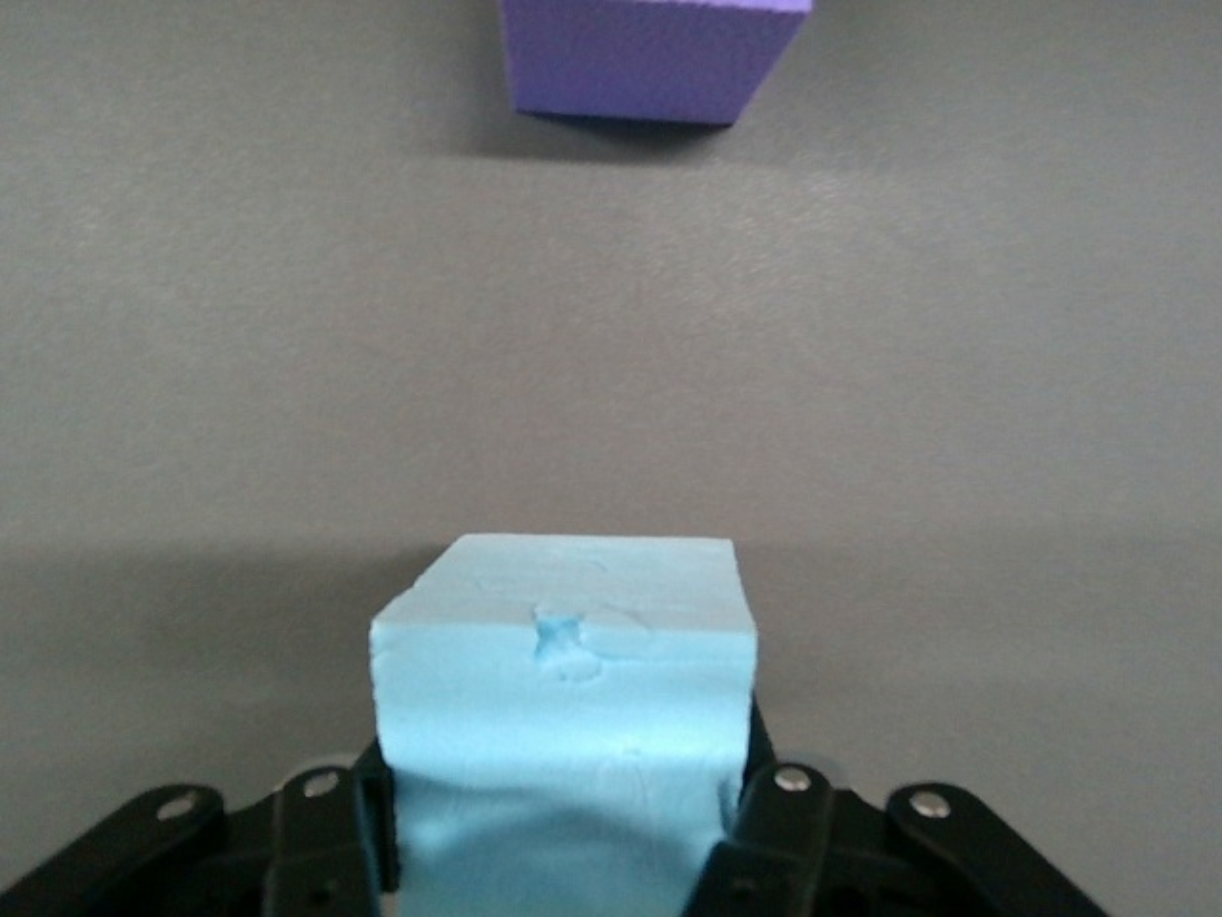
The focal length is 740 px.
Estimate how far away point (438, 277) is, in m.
0.201
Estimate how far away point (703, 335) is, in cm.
20.9
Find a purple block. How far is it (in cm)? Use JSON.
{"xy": [604, 58], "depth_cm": 16.8}
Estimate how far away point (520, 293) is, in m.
0.204
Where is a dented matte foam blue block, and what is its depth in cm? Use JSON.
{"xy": [562, 679], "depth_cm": 11.1}
